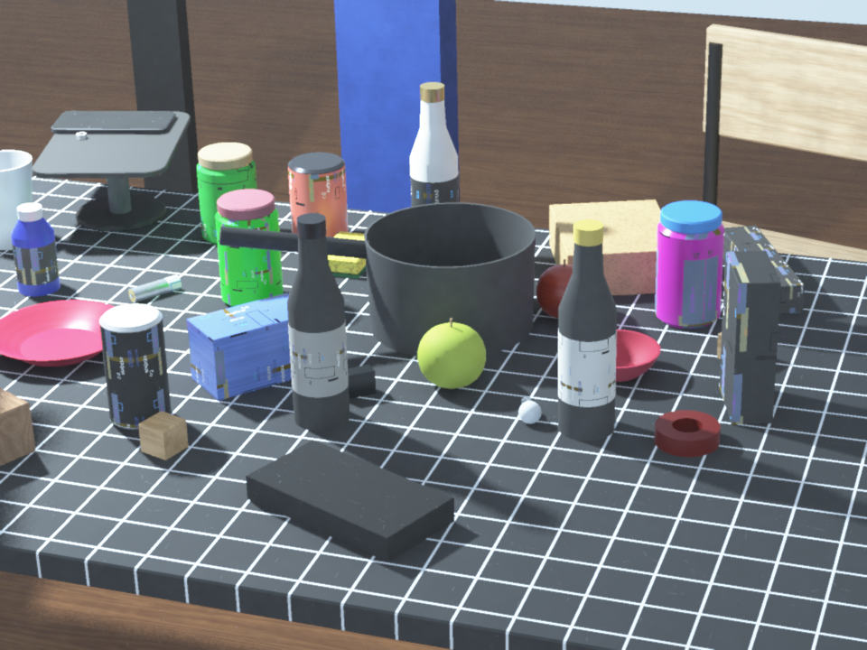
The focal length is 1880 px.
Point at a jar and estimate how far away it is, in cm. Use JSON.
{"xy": [689, 264], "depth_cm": 216.8}
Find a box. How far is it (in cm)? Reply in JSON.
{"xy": [750, 337], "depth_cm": 194.7}
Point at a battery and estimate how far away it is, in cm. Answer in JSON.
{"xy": [154, 288], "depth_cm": 231.9}
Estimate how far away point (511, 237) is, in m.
2.257
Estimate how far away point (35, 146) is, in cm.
555.8
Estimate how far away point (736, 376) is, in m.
1.966
